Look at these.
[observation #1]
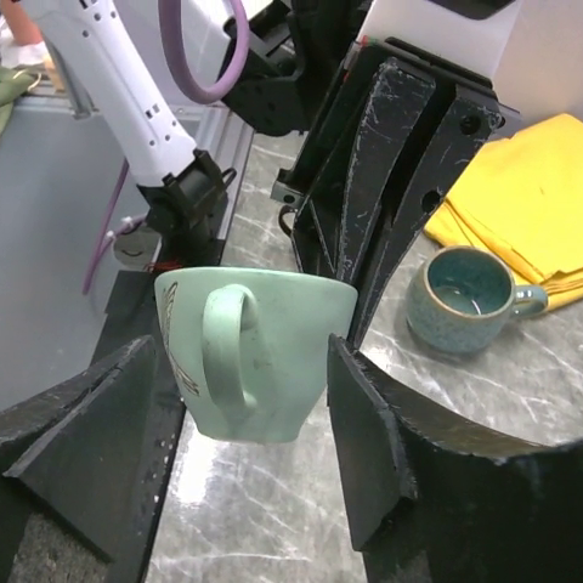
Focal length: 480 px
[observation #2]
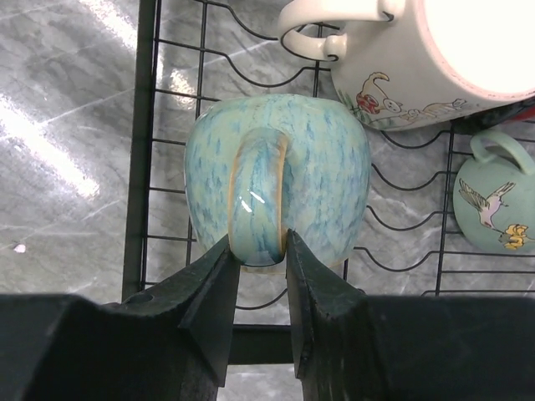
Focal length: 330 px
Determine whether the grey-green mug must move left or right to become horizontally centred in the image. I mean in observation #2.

left

